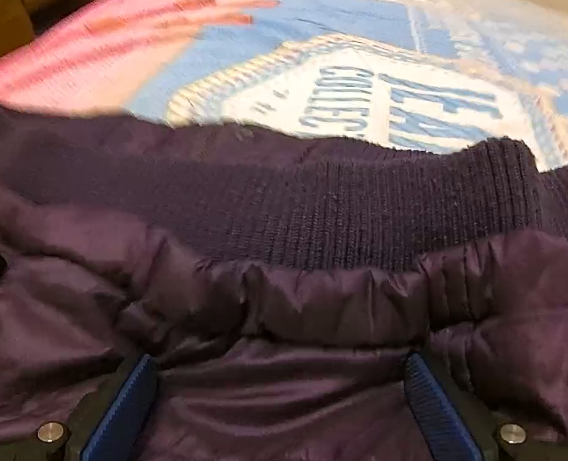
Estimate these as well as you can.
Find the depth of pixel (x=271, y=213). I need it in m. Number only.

0.13

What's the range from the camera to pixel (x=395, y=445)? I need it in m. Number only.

0.08

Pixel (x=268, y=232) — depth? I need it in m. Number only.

0.12

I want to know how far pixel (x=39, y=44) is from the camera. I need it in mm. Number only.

438

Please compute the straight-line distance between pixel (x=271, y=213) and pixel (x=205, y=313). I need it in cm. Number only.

4

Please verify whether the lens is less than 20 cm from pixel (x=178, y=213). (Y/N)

Y

